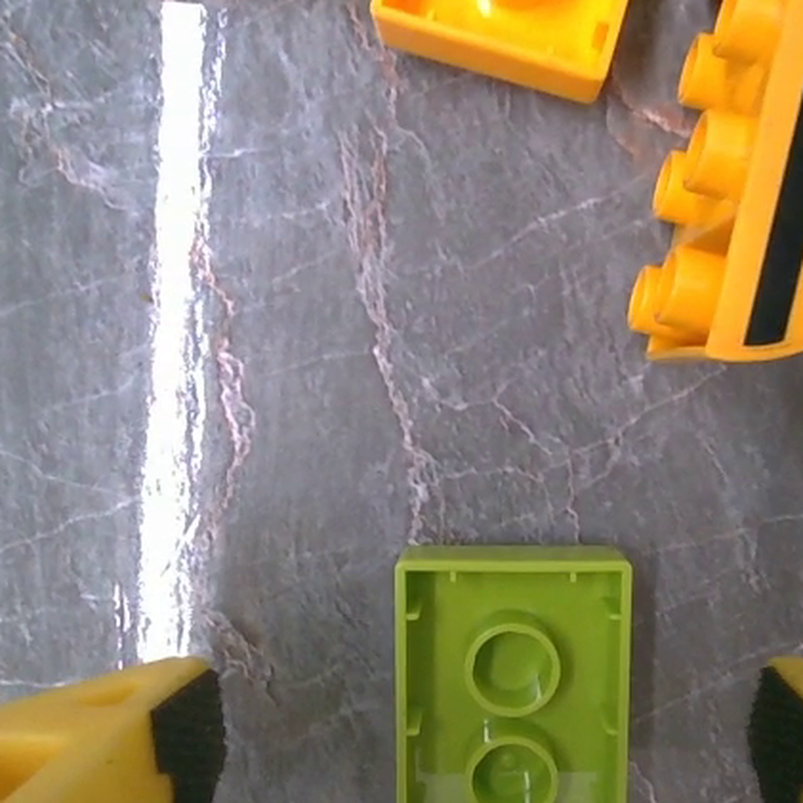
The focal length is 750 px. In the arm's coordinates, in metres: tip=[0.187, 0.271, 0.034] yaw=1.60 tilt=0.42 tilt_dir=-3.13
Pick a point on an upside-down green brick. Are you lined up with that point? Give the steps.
Upside-down green brick: pixel (514, 718)
Where the gripper would land: (486, 665)
Error right in the picture: about 0.004 m
Error up in the picture: about -0.008 m
Picture right, in the arm's axes = (cos(yaw), sin(yaw)) = (cos(1.60), sin(1.60)) = (-0.029, 1.000)
Picture up, in the arm's axes = (-sin(yaw), cos(yaw)) = (-1.000, -0.029)
Move = error right * picture right + error up * picture up = 0.004 * (-0.029, 1.000) + (-0.008) * (-1.000, -0.029) = (0.008, 0.004) m
Target = tip + move = (0.187, 0.271) + (0.008, 0.004) = (0.195, 0.275) m
Length of the move = sqrt(0.008^2 + 0.004^2) = 0.009 m
Lined up (within 0.02 m)? 0.009 < 0.02, so yes
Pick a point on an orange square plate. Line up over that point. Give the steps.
Orange square plate: pixel (496, 18)
Where the gripper would land: (486, 665)
Error right in the picture: about 0.001 m
Error up in the picture: about 0.089 m
Picture right, in the arm's axes = (cos(yaw), sin(yaw)) = (cos(1.60), sin(1.60)) = (-0.029, 1.000)
Picture up, in the arm's axes = (-sin(yaw), cos(yaw)) = (-1.000, -0.029)
Move = error right * picture right + error up * picture up = 0.001 * (-0.029, 1.000) + 0.089 * (-1.000, -0.029) = (-0.089, -0.002) m
Target = tip + move = (0.187, 0.271) + (-0.089, -0.002) = (0.098, 0.269) m
Length of the move = sqrt((-0.089)^2 + (-0.002)^2) = 0.089 m
Lined up already (within 0.02 m)? 0.089 >= 0.02, so no
